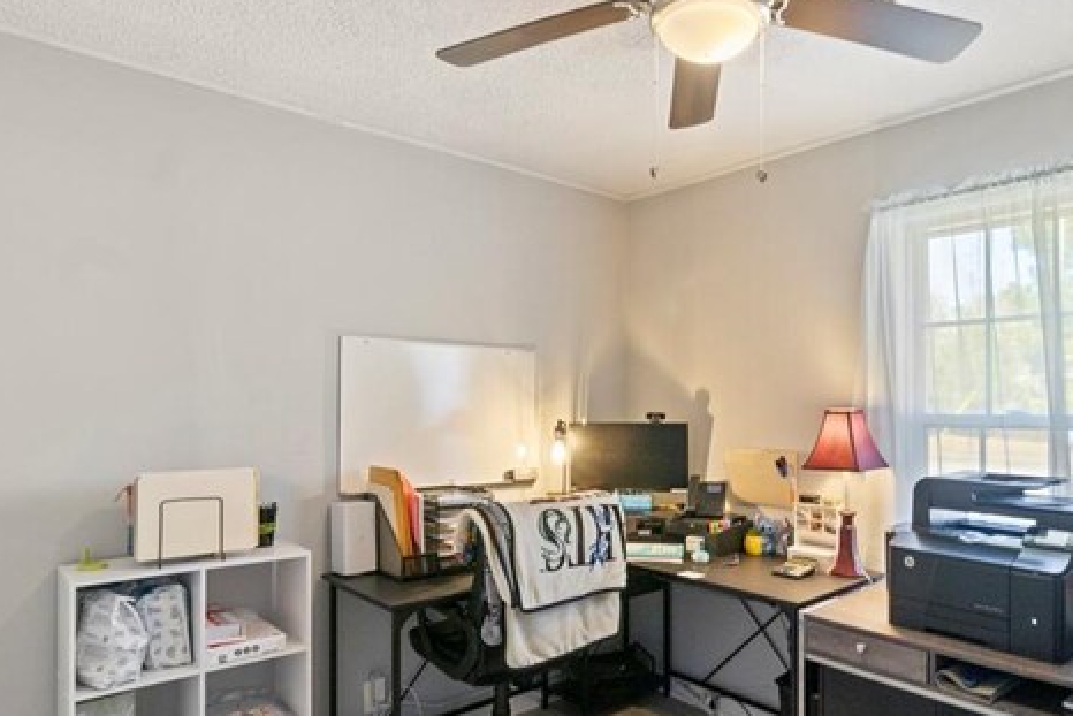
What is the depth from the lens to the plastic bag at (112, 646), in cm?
211.5
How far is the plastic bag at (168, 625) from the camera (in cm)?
222.5
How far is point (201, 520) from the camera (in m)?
2.240
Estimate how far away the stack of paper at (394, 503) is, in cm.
268.8
